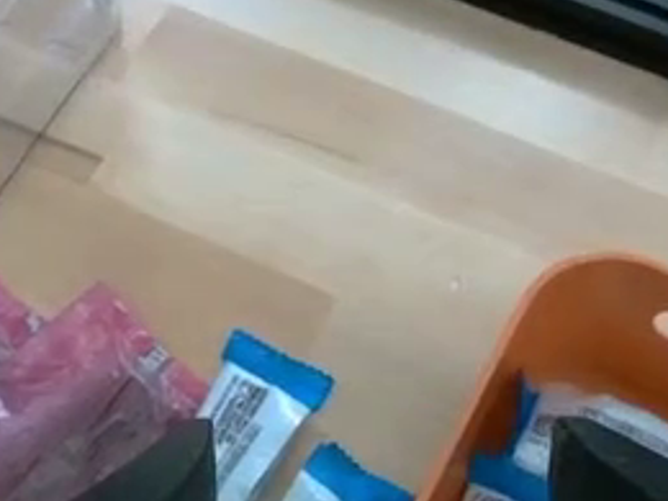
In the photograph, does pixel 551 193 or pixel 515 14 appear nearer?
pixel 551 193

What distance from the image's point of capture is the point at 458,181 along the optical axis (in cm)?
30.0

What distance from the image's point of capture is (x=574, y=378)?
0.25 meters

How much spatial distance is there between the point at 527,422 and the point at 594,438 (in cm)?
14.8

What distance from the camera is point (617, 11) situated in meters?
0.32

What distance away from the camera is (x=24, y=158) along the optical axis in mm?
297

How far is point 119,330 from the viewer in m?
0.26

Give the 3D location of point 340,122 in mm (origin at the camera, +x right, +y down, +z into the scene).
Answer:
(2, -46, 310)

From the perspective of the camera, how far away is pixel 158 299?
0.27 metres

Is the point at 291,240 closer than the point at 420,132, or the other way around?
the point at 291,240

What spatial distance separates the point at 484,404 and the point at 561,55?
17.0 centimetres

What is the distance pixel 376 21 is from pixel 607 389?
16.9 centimetres

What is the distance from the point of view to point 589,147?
31.0 centimetres

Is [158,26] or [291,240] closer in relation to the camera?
[291,240]

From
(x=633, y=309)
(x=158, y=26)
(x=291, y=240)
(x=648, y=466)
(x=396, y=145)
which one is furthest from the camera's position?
(x=158, y=26)

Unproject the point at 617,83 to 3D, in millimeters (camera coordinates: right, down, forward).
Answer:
(108, -63, 325)

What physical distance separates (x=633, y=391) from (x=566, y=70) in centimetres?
13.6

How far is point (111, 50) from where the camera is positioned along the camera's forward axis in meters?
0.32

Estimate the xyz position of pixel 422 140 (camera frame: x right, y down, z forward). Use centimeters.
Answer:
(3.2, -4.0, 30.8)

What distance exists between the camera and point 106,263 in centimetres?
27.8

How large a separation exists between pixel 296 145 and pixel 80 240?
0.08 m

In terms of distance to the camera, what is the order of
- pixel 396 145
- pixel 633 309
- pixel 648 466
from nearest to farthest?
pixel 648 466
pixel 633 309
pixel 396 145

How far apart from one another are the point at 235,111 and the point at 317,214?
53mm
